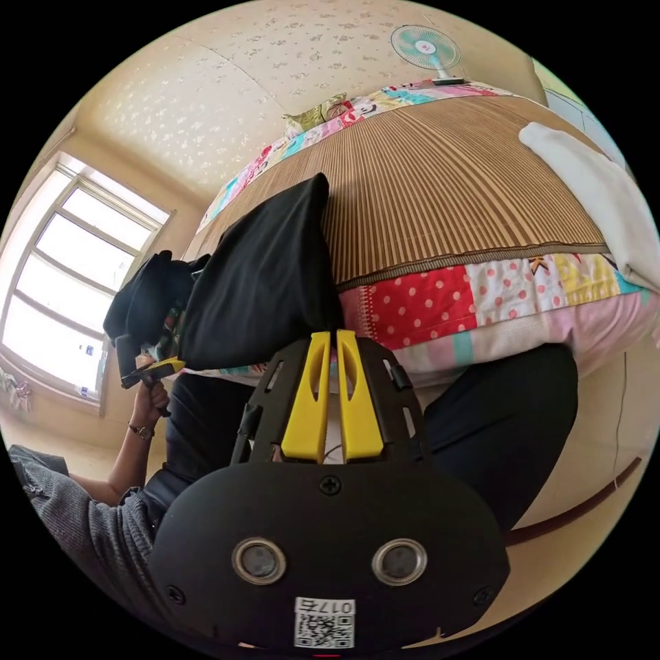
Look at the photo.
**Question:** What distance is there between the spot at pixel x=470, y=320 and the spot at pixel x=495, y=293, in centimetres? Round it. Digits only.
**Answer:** 4

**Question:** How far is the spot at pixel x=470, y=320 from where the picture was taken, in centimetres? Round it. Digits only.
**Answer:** 18

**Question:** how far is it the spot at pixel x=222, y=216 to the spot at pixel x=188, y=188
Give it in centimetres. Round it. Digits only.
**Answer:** 136

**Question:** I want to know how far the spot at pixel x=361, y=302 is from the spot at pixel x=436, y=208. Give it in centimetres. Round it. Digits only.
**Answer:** 18

